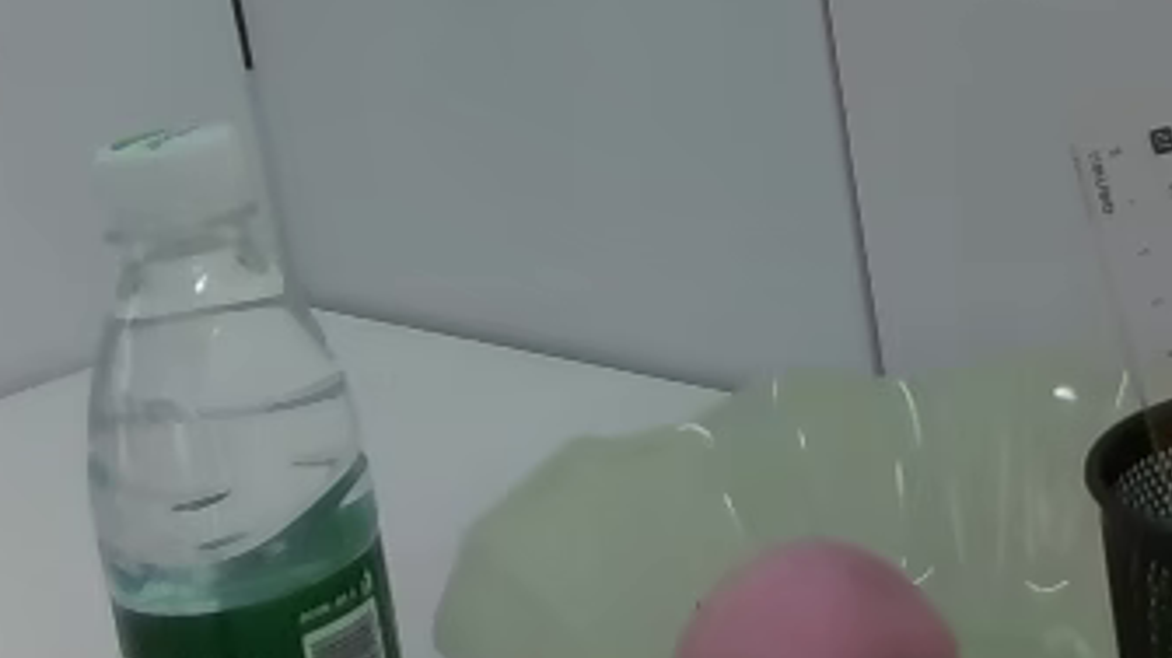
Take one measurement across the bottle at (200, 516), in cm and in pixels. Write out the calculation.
True size ≈ 5.9 cm
Endpoints: (98, 534), (374, 487)
Size in the image = √((374 − 98)² + (534 − 487)²) = 280 px
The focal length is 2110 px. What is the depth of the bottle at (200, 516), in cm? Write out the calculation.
Distance from the camera = focal length × true size / size in the image = 2110 × 5.9 / 280 = 44.5 cm
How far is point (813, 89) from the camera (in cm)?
73.3
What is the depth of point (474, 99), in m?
0.899
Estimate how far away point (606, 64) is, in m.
0.822
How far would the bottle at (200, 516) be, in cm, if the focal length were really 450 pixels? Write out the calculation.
Distance from the camera = focal length × true size / size in the image = 450 × 5.9 / 280 = 9.5 cm
